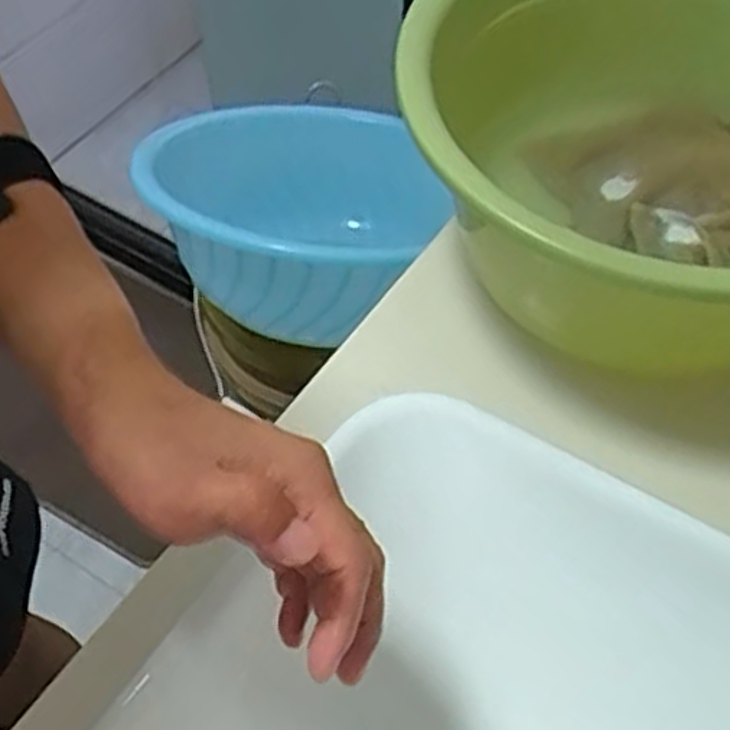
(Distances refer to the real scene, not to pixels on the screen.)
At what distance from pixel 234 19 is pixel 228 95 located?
9.1 centimetres

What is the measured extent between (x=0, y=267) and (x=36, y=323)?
27 millimetres

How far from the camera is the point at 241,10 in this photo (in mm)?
1108

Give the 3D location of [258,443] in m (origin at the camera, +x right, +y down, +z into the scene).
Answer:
(-0.041, 0.031, 0.353)

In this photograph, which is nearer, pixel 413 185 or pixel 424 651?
pixel 424 651

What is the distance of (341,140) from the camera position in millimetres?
1037

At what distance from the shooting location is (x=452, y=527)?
0.514m

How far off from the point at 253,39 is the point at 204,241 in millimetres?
392

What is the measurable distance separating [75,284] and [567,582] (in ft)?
0.975

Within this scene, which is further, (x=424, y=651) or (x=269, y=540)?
(x=424, y=651)

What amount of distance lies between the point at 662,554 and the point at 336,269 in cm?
40.9

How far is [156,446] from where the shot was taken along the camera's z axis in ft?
1.104

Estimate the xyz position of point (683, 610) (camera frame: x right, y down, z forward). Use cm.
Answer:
(16.4, 12.6, 46.0)

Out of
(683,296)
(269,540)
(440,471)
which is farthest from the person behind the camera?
(440,471)

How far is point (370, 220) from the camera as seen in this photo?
3.437ft

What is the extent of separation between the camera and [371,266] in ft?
2.545

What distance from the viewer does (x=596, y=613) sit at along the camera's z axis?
482 mm

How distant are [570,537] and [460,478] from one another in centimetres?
6.9

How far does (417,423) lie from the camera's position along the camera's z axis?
52.1 cm

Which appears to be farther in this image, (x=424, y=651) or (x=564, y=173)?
(x=564, y=173)

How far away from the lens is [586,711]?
0.482m

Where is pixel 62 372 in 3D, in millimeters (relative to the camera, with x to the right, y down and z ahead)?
(-114, 4, 349)

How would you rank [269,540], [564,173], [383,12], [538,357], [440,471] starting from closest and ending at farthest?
[269,540] < [440,471] < [538,357] < [564,173] < [383,12]
